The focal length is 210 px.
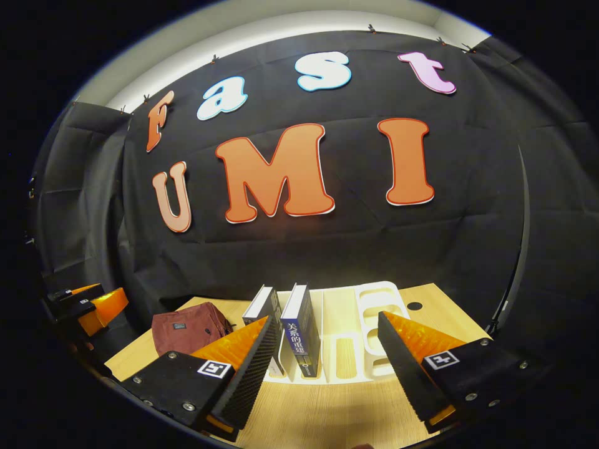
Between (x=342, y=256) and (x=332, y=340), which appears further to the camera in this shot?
(x=342, y=256)

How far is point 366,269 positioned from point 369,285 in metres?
0.186

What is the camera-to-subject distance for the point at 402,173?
501 mm

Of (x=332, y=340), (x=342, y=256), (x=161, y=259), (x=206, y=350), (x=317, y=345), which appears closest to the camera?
(x=206, y=350)

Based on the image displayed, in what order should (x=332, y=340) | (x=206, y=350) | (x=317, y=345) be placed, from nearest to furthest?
(x=206, y=350) → (x=317, y=345) → (x=332, y=340)

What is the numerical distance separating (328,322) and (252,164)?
1.815 ft

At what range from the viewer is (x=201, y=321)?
481 mm

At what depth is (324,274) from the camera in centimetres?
64.9

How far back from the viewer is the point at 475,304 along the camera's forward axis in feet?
1.862

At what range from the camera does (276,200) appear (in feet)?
1.895

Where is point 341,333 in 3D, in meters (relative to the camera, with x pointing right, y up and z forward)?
(0.113, -0.353, 0.481)

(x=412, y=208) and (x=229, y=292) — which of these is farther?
(x=229, y=292)

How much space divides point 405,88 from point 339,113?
260 mm

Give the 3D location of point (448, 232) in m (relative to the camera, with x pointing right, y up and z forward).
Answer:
(0.495, -0.026, 0.534)

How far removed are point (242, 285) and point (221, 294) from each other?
0.452 feet

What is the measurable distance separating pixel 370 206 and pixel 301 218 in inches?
8.21

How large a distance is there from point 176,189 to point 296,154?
0.462 meters

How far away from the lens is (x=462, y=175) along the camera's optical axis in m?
0.464

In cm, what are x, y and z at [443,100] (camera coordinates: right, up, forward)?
(46.0, 48.0, 40.0)

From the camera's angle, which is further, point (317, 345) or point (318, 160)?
point (318, 160)

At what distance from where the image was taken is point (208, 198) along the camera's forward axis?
24.30 inches

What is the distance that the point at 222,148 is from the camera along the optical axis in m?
0.556

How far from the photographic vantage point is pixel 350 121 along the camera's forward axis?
48.6 cm
